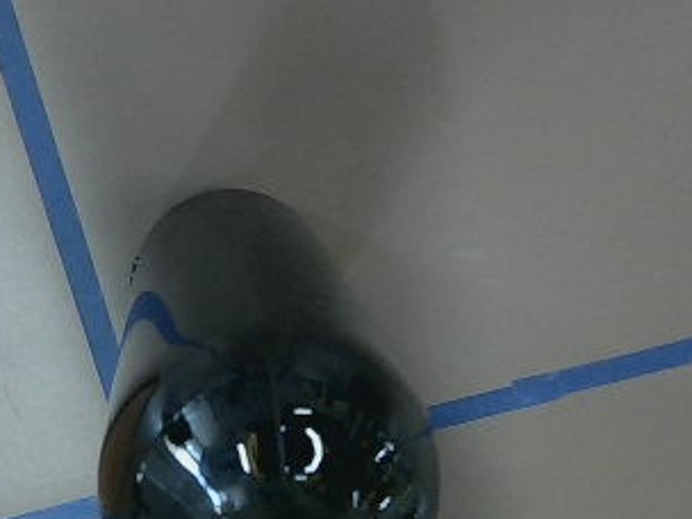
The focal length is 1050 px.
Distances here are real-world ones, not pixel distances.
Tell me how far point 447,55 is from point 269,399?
7.25 inches

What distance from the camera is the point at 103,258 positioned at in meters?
0.35

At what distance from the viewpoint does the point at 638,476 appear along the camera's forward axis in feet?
1.34

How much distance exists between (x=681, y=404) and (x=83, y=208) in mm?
229

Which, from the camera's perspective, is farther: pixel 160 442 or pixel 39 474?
pixel 39 474

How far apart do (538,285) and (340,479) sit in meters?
0.20

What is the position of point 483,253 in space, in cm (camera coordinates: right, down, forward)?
(4.7, -0.2, 37.2)

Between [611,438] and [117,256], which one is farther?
[611,438]

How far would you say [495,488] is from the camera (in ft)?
1.31

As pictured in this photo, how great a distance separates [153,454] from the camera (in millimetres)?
199

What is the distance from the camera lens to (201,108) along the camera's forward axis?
34.2 centimetres

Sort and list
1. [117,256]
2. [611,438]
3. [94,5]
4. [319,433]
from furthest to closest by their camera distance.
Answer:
[611,438] > [117,256] > [94,5] > [319,433]

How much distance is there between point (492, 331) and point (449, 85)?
8.9 cm

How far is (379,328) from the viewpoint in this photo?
1.225 ft

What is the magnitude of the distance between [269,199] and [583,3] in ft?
0.39

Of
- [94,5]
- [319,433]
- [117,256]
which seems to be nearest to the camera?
[319,433]

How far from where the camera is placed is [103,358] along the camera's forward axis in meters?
0.36

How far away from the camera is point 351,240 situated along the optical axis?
1.188ft

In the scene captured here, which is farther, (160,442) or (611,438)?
(611,438)

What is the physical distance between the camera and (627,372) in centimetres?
39.4

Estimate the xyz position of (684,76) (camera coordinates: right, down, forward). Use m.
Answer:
(0.111, -0.060, 0.366)

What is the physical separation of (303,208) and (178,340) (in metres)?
0.14

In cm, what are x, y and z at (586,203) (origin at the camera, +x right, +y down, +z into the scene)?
(8.2, -1.9, 37.3)
